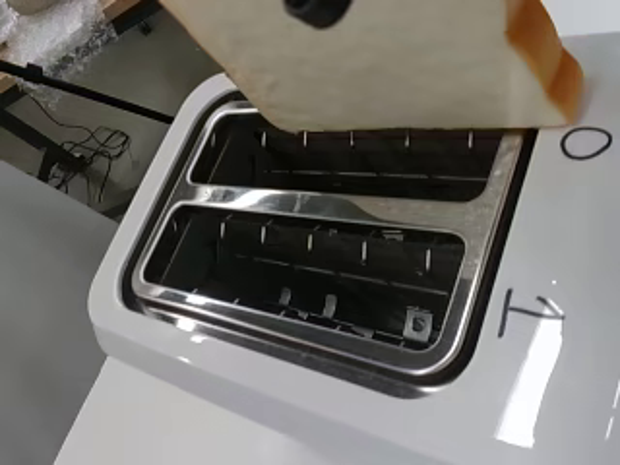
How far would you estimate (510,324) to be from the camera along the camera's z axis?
152 mm

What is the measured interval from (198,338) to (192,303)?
0.016m

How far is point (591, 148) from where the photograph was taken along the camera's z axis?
0.161 m

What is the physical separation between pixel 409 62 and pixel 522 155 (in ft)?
0.140

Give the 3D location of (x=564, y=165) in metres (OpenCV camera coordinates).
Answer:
(0.069, -0.018, 0.163)

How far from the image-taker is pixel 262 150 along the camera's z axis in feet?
0.908

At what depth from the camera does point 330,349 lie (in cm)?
17.9

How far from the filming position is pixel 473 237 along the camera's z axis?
169 millimetres

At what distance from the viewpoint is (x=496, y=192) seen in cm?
17.1

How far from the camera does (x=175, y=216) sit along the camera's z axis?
0.846 ft

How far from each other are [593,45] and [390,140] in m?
0.077

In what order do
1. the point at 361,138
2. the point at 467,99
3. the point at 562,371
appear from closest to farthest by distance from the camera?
the point at 562,371 → the point at 467,99 → the point at 361,138

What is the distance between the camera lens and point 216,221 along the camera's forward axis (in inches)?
10.02

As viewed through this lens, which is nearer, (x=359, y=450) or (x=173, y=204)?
(x=359, y=450)

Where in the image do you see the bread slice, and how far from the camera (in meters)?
(388, 59), 0.170 meters

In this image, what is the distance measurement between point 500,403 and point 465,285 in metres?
0.033

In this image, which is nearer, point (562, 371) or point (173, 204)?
point (562, 371)

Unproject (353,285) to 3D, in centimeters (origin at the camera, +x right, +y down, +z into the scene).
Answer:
(1.6, 2.1, 23.5)
